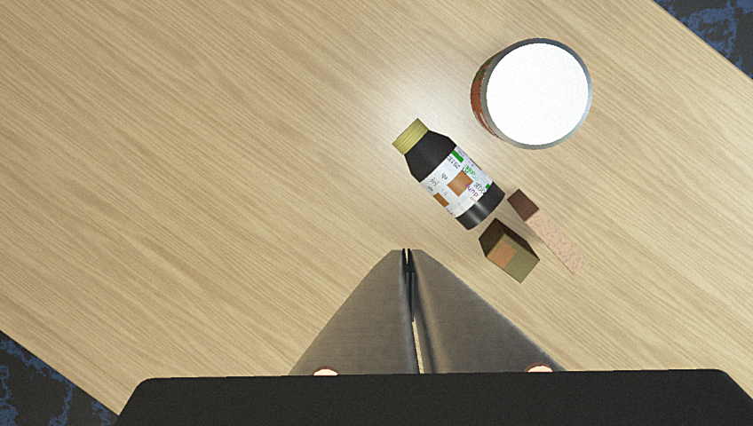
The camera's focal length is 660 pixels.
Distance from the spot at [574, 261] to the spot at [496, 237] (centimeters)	6.9
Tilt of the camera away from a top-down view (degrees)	11
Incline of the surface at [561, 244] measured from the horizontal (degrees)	0
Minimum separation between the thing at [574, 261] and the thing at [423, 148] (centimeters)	0.9
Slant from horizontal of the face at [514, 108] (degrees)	0
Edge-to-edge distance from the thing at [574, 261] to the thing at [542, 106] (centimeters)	4.1
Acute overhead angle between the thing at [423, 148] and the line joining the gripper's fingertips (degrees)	45
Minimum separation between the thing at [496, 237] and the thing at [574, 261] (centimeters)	1.1
